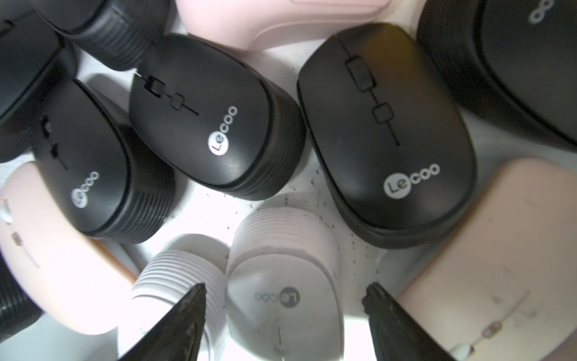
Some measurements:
Side of the pink mouse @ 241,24 with respect to the end effector: left or right? Use a full sentence.
Answer:
With the gripper as reference, the pink mouse sits to the left.
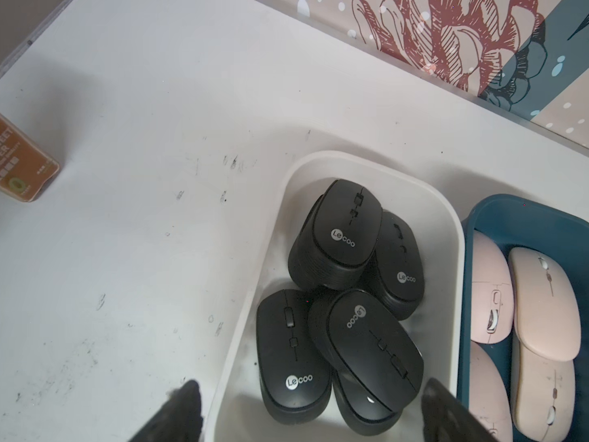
Side of the black mouse @ 294,368 with respect to the end effector: left or right? Use a full sentence.
Answer:
With the gripper as reference, the black mouse @ 294,368 sits to the left.
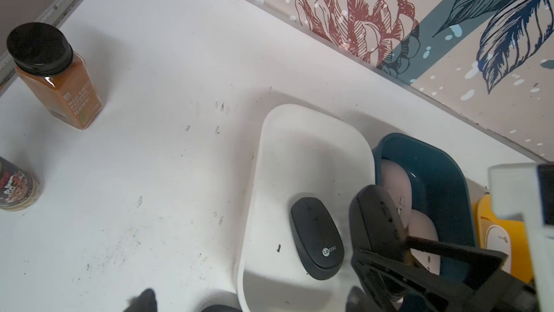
Side of the blue bin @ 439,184 with respect to the end effector: left or right? Use a full sentence.
Answer:
With the gripper as reference, the blue bin sits to the right.
